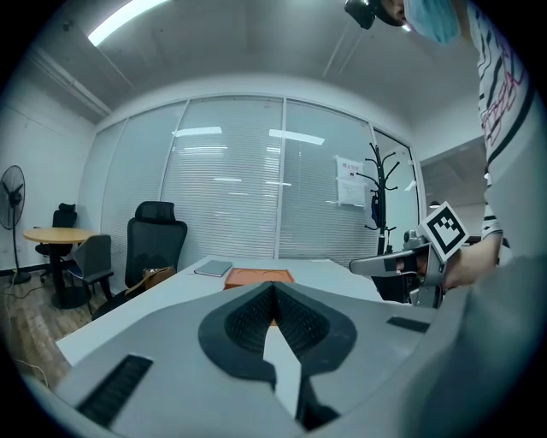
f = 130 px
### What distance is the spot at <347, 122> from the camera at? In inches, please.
46.3 inches

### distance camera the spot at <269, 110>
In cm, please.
108.4 centimetres

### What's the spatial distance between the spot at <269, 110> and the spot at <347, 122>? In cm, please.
90.5 centimetres

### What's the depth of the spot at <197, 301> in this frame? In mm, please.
63 millimetres

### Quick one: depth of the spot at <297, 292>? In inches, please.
3.2 inches

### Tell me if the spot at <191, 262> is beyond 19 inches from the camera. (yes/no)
yes

